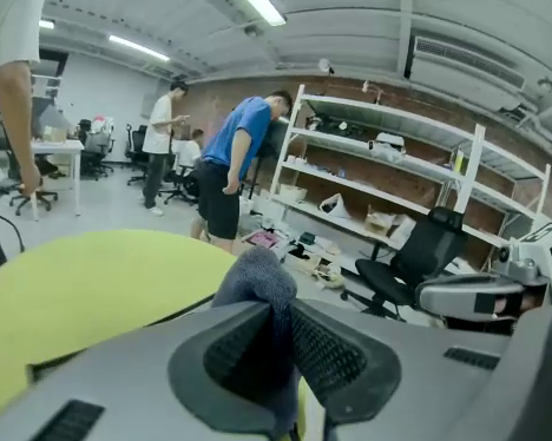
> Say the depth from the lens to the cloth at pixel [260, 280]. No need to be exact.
10 cm
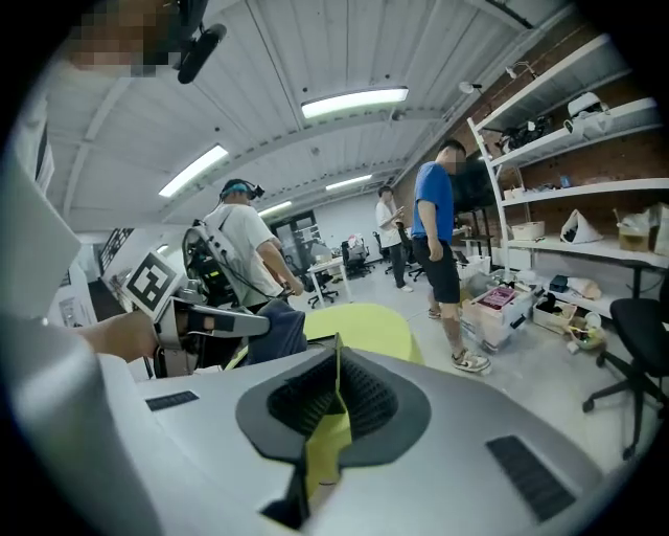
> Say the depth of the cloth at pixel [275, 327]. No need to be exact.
21 cm
